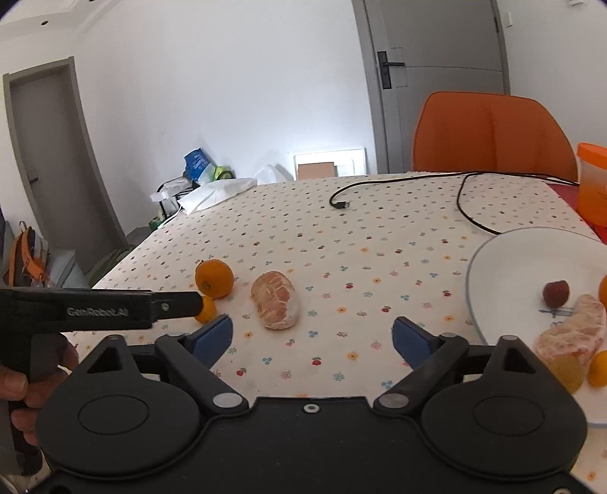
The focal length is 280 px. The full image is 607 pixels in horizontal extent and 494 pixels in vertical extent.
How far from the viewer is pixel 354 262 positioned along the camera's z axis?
0.29 meters

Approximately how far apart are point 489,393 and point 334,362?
14.8cm

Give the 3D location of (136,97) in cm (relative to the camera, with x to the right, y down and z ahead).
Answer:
(-146.1, -127.7, 177.3)

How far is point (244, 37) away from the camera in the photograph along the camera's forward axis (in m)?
1.42

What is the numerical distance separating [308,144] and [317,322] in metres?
1.68

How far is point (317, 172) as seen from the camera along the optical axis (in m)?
1.76

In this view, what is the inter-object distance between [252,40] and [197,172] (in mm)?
970

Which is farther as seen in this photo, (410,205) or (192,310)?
(410,205)

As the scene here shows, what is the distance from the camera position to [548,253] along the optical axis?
0.20 metres

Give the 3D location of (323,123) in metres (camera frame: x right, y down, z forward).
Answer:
(0.075, -0.793, 1.642)

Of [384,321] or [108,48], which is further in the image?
[108,48]

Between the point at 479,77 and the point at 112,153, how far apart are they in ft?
9.98

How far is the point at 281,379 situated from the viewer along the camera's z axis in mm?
185

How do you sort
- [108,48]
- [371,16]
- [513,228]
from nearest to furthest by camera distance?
[513,228], [371,16], [108,48]

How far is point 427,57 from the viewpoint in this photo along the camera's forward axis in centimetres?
124.3

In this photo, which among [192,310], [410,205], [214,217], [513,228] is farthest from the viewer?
[214,217]

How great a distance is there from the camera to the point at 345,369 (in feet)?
0.60

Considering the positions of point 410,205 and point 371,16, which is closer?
point 410,205

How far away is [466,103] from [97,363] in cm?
83.0

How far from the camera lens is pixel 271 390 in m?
0.18

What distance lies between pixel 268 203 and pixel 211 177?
153.3 cm

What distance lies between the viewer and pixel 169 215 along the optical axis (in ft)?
6.68

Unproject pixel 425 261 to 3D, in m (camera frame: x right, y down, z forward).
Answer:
(0.115, 0.010, 0.270)
